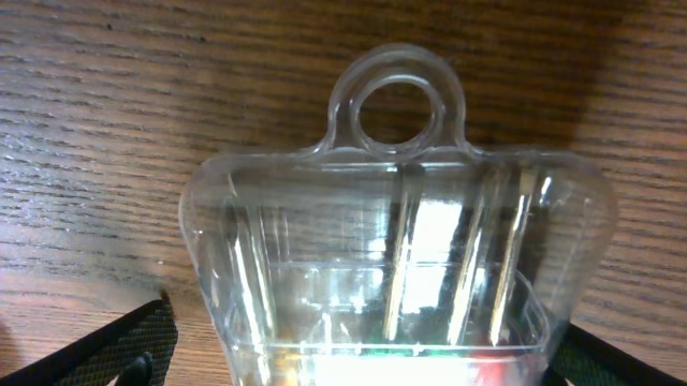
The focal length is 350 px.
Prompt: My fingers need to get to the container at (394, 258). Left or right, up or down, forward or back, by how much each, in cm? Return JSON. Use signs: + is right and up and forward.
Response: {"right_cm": 1.3, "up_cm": 2.2, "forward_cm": -0.2}

